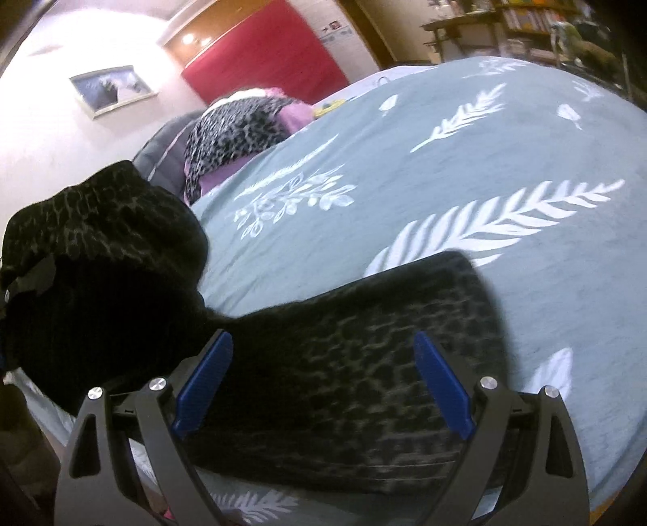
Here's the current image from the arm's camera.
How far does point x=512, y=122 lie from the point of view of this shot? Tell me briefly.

Close to 24.7 cm.

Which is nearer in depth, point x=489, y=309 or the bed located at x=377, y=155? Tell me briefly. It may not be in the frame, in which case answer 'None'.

The nearer one is point x=489, y=309.

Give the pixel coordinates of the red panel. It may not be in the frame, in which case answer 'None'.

x=267, y=61

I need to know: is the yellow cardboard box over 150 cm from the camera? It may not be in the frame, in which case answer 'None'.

None

